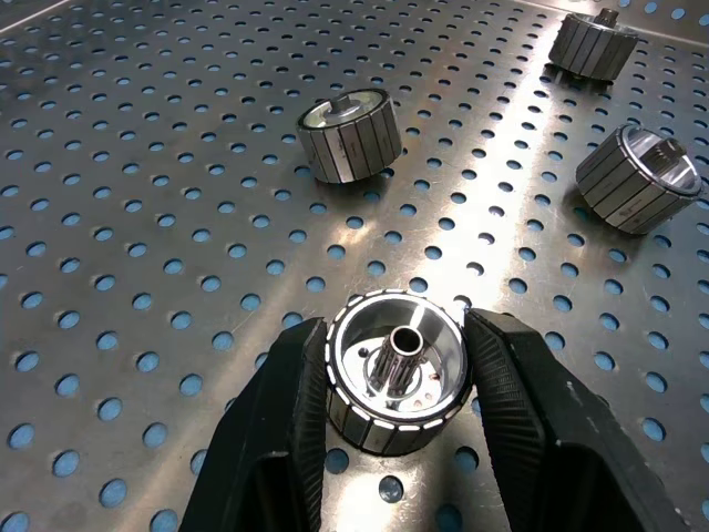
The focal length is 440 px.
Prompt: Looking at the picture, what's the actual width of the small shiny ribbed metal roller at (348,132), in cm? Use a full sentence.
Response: The width across the small shiny ribbed metal roller at (348,132) works out to 3.4 cm.

